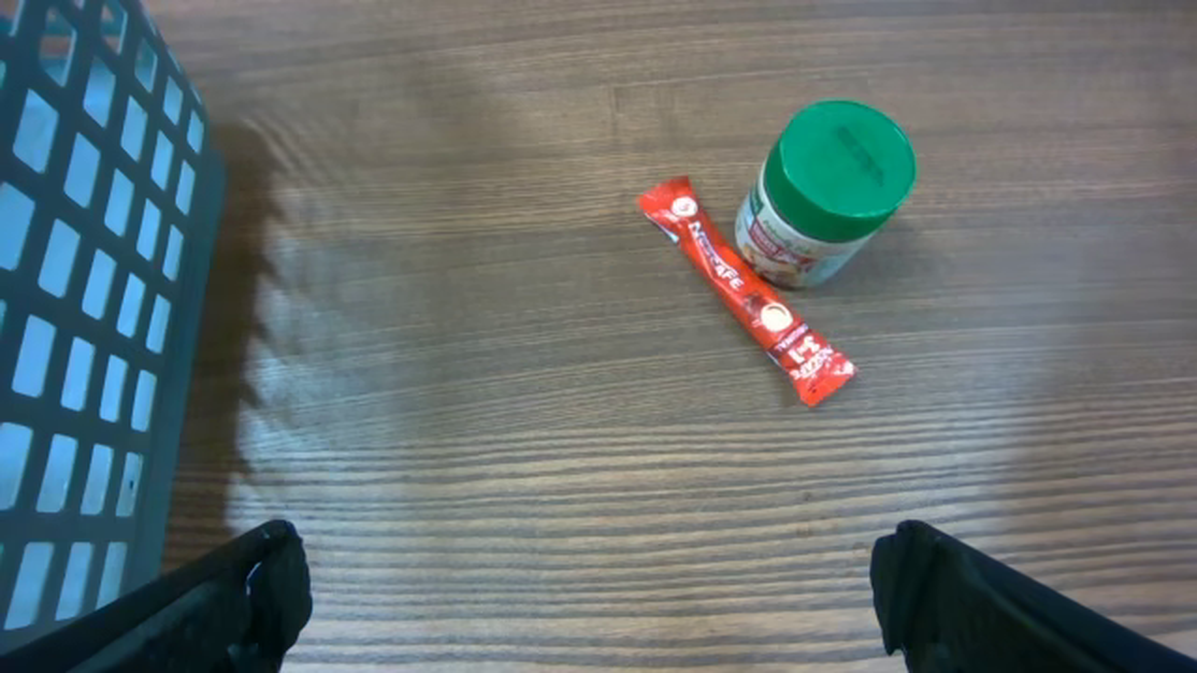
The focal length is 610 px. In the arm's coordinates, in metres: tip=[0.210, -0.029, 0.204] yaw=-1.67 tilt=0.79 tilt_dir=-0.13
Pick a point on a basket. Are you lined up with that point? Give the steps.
Basket: at (109, 159)
Where the gripper would land if lowered vertically: (581, 549)
Error right in the image ≈ -0.193 m
Error up in the image ≈ 0.146 m
Image right, in the arm's axes = (cos(yaw), sin(yaw)) = (cos(-1.67), sin(-1.67)) = (-0.099, -0.995)
Image up, in the arm's axes = (-sin(yaw), cos(yaw)) = (0.995, -0.099)
Move = error right × image right + error up × image up = -0.193 × (-0.099, -0.995) + 0.146 × (0.995, -0.099) = (0.164, 0.178) m
Target = tip + move = (0.210, -0.029) + (0.164, 0.178) = (0.374, 0.149) m
Length of the move = √(0.164² + 0.178²) = 0.242 m
Lined up (within 0.02 m)? 0.242 ≥ 0.02, so no
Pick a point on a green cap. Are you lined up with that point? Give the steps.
Green cap: at (842, 157)
Where the gripper would land if lowered vertically: (581, 549)
Error right in the image ≈ 0.117 m
Error up in the image ≈ 0.174 m
Image right, in the arm's axes = (cos(yaw), sin(yaw)) = (cos(-1.67), sin(-1.67)) = (-0.099, -0.995)
Image up, in the arm's axes = (-sin(yaw), cos(yaw)) = (0.995, -0.099)
Move = error right × image right + error up × image up = 0.117 × (-0.099, -0.995) + 0.174 × (0.995, -0.099) = (0.162, -0.134) m
Target = tip + move = (0.210, -0.029) + (0.162, -0.134) = (0.372, -0.163) m
Length of the move = √(0.162² + (-0.134)²) = 0.210 m
Lined up (within 0.02 m)? 0.210 ≥ 0.02, so no
